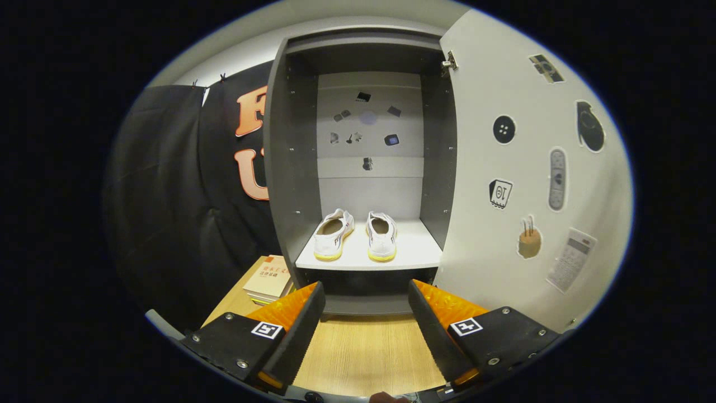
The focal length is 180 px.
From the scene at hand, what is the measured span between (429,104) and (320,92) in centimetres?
35.3

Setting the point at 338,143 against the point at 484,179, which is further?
the point at 338,143

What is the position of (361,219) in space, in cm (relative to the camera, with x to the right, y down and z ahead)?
(-0.7, 4.1, 60.5)

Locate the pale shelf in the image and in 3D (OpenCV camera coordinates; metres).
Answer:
[417,245], at (0.133, 0.105, 0.430)

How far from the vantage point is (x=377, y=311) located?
1.386 ft

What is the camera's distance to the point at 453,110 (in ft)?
0.929

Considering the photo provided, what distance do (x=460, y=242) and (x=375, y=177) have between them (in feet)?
1.189

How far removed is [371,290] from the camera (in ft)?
1.651

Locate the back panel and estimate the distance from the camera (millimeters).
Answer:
[369, 190], 584 millimeters

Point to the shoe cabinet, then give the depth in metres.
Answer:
(291, 168), 0.368 metres

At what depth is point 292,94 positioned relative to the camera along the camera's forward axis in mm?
313

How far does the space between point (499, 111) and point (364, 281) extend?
592 millimetres

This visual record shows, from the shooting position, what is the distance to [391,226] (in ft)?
1.357

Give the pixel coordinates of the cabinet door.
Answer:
(515, 168)

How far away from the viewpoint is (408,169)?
55.4 cm

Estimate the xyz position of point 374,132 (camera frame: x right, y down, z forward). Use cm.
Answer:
(3.4, -27.5, 52.9)

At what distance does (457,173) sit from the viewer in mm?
288

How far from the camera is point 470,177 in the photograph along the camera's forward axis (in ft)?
0.812

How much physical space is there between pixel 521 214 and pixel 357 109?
55.2 centimetres

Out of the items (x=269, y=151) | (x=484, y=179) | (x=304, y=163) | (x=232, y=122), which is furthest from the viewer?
(x=232, y=122)

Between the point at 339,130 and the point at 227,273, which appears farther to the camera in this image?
the point at 227,273
